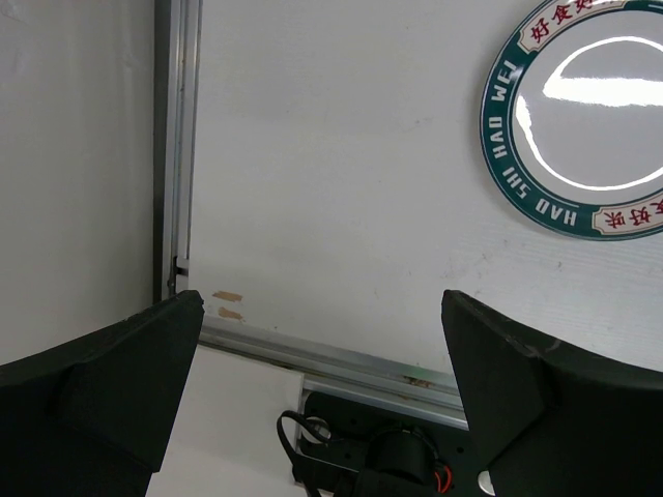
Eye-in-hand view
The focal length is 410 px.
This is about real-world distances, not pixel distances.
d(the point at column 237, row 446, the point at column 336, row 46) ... 401 mm
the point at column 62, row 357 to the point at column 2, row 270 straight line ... 287 mm
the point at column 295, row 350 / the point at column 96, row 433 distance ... 317 mm
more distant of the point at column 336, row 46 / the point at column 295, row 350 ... The point at column 295, row 350
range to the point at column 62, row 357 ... 86 mm
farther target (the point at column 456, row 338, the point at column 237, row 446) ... The point at column 237, row 446
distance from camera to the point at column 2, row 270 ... 300 mm
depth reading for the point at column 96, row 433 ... 86 mm
